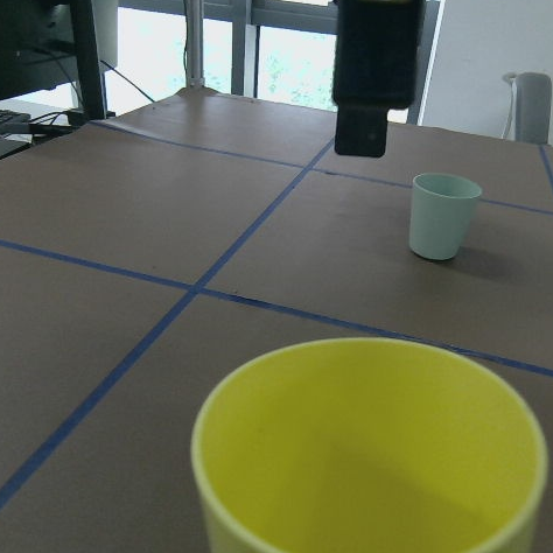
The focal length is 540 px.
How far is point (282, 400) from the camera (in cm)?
16.2
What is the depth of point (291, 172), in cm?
84.9
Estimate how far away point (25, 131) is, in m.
1.027
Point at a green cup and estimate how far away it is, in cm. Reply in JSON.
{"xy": [443, 215], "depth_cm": 60.6}
